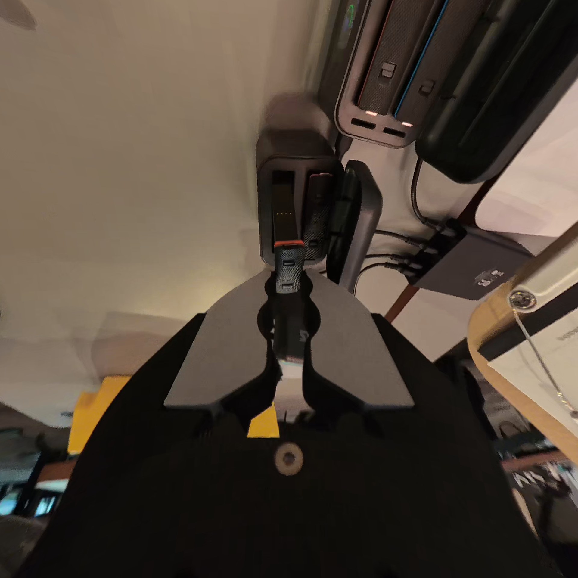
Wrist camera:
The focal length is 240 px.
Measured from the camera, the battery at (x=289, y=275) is 0.124 m away.
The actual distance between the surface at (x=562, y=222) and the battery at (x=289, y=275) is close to 0.292 m.
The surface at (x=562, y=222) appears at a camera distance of 0.235 m.
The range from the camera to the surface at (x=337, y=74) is 0.111 m.
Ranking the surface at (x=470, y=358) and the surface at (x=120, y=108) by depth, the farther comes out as the surface at (x=470, y=358).
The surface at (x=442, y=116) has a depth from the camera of 0.119 m.
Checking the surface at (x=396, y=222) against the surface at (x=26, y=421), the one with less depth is the surface at (x=396, y=222).
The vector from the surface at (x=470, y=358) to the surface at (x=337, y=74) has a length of 2.768 m.
